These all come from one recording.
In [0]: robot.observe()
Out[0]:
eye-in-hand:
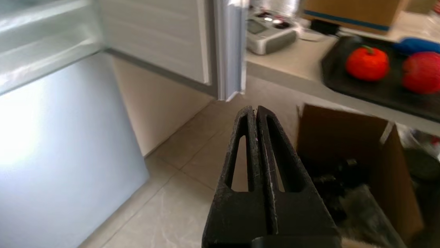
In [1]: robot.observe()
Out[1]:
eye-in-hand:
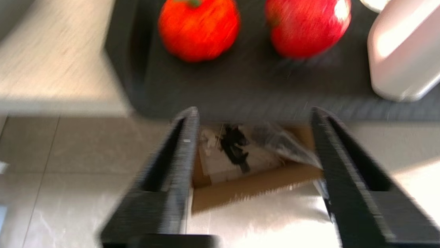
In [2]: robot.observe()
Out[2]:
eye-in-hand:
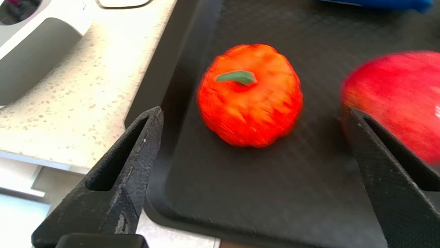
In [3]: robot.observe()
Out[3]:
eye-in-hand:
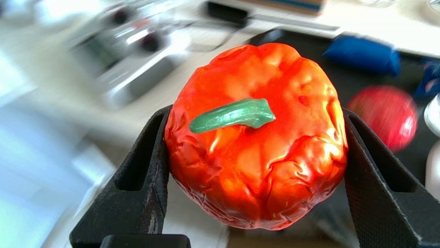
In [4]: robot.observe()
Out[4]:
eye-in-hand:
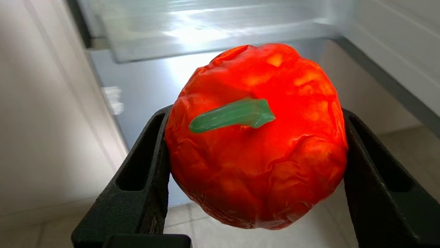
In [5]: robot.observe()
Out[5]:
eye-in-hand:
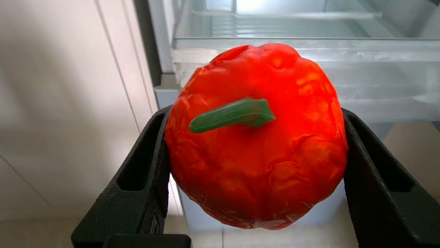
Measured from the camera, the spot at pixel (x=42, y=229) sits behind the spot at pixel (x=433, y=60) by 0.81 metres.
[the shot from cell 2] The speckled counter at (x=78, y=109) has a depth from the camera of 0.27 metres.
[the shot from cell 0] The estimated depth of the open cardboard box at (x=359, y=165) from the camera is 1.29 metres.
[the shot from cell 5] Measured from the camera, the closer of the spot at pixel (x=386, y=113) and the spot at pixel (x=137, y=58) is the spot at pixel (x=386, y=113).
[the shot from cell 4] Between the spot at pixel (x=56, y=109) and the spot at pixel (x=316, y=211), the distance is 1.07 metres.
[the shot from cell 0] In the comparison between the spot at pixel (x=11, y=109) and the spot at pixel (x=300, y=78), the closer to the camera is the spot at pixel (x=300, y=78).
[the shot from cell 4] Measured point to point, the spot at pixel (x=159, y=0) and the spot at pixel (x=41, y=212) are 1.03 metres apart.
